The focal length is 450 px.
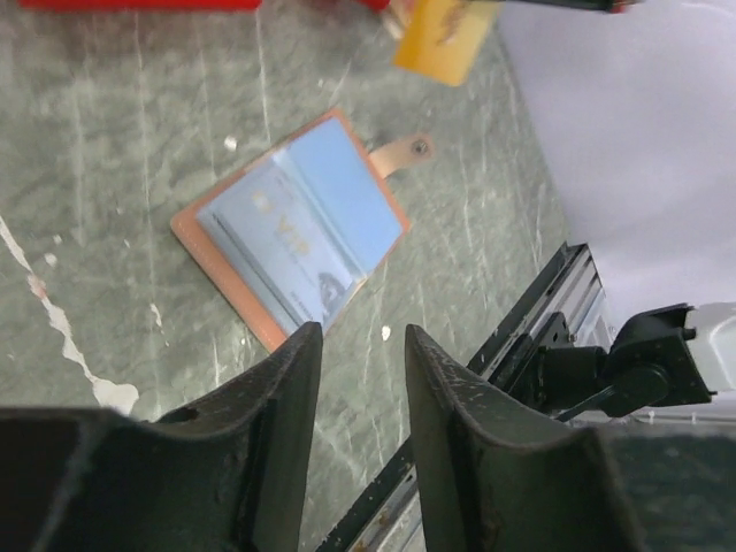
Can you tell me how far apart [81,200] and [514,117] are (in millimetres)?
512

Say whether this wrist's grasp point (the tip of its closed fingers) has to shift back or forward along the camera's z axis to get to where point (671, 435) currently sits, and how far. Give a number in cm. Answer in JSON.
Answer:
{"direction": "back", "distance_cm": 11.6}

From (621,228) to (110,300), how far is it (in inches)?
25.72

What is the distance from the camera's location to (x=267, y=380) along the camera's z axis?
0.096 meters

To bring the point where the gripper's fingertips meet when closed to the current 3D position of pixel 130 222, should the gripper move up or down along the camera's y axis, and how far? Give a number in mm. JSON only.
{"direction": "up", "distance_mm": 45}

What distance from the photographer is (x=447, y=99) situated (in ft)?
1.459

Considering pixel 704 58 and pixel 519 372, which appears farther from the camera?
pixel 704 58

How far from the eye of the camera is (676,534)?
0.096 ft

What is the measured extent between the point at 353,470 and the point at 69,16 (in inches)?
11.01

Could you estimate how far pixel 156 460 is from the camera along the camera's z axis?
33 millimetres

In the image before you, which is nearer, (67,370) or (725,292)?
(67,370)

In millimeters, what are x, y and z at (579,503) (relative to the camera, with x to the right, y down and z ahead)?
(15, 16, 32)

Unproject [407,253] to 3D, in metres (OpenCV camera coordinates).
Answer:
(0.032, -0.020, 0.353)

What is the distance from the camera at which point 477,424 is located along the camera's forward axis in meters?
0.071

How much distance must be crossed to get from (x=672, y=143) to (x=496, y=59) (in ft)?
0.804

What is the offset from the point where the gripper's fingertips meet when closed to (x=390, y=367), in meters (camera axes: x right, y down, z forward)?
(0.015, 0.043, 0.168)

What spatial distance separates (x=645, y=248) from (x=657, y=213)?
0.178 ft

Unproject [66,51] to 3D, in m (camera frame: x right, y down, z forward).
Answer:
(-0.134, -0.102, 0.199)

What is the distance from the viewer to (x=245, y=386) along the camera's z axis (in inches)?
3.53

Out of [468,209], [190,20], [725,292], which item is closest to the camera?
[190,20]

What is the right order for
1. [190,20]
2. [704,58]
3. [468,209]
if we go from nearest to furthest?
[190,20] → [468,209] → [704,58]

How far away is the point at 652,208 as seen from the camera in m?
0.602

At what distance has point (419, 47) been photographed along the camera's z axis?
0.253 metres

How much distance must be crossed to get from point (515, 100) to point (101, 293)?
54.6 centimetres

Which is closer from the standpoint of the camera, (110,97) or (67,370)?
(67,370)

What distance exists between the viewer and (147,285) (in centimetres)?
20.7

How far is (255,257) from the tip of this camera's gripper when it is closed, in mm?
108
